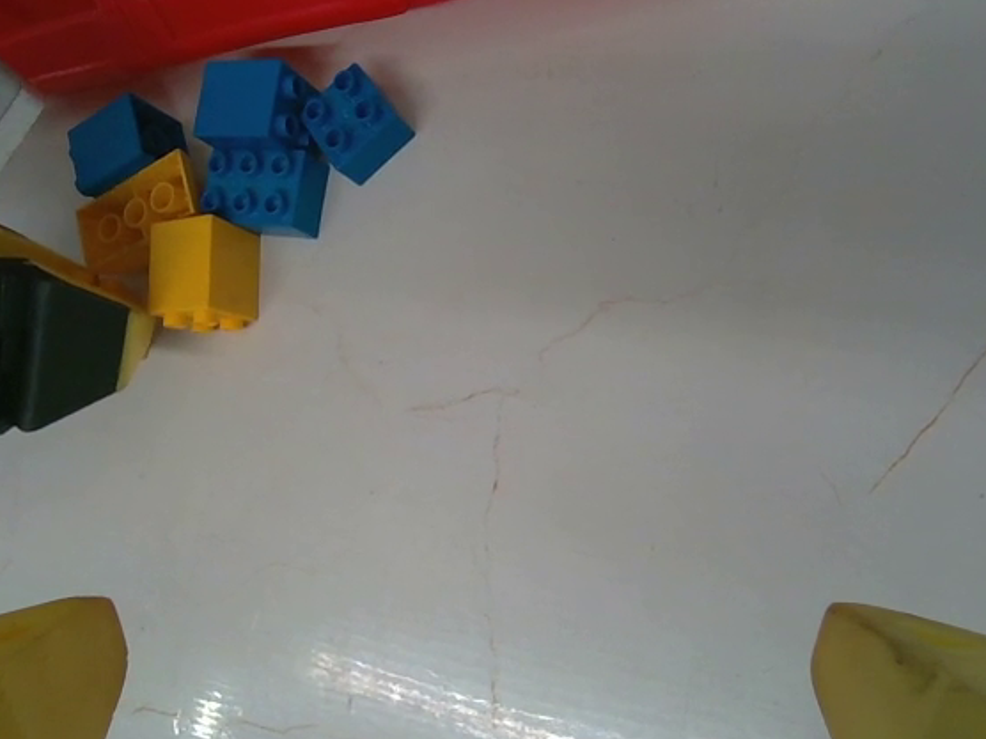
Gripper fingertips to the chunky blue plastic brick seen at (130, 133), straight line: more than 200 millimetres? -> Yes
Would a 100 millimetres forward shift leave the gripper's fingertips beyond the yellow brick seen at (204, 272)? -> No
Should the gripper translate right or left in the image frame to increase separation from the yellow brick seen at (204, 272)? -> Right
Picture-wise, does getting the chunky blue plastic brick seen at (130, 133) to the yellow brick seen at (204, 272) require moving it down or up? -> Down
